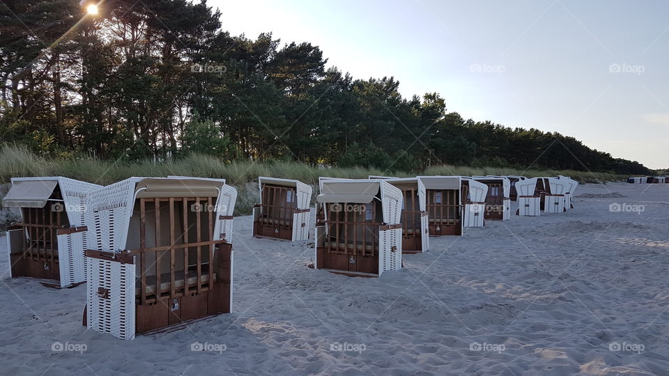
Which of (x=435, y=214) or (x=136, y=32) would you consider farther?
(x=136, y=32)

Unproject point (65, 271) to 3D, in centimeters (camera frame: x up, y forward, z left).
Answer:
(-141, 672, 456)

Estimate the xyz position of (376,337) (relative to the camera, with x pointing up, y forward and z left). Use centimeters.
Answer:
(-184, 487, -52)

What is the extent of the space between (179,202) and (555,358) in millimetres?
4842

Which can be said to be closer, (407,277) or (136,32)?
(407,277)

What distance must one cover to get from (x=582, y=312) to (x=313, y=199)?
15829 mm

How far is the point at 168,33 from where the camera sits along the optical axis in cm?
2880

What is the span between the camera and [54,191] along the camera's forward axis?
679 centimetres

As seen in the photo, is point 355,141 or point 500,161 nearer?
point 355,141

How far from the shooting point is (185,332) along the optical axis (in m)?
4.86

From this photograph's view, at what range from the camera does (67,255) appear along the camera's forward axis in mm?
6711

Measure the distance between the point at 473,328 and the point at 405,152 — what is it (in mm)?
32650

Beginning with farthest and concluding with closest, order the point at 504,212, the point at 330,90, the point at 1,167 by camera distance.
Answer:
the point at 330,90 → the point at 504,212 → the point at 1,167

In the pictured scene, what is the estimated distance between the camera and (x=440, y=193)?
1376 centimetres

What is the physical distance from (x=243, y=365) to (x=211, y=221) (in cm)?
202

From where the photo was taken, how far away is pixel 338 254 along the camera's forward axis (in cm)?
830

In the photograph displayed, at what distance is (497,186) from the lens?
64.5 ft

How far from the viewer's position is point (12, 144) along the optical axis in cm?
1708

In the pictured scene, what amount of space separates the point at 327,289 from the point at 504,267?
4210mm

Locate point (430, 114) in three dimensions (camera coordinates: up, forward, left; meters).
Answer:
(10.35, 55.75, -13.49)

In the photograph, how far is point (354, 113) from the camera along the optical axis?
4194 centimetres

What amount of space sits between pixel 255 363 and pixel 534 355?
9.72 ft

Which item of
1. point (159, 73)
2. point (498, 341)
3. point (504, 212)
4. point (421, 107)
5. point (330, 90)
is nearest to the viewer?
point (498, 341)
